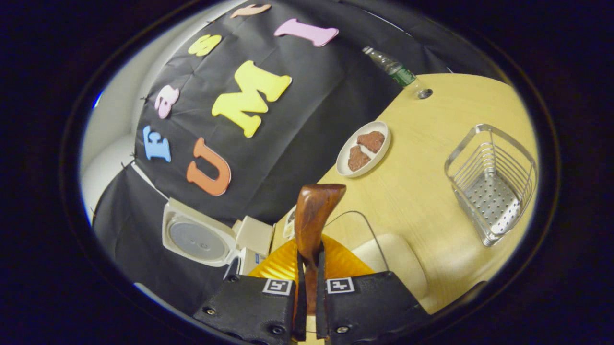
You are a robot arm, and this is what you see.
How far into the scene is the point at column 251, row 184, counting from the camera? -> About 74.7 cm from the camera.
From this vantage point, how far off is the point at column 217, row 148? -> Around 67.8 cm.
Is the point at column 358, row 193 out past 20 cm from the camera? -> Yes.
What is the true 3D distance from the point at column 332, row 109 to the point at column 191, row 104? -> Roughly 75.4 cm.
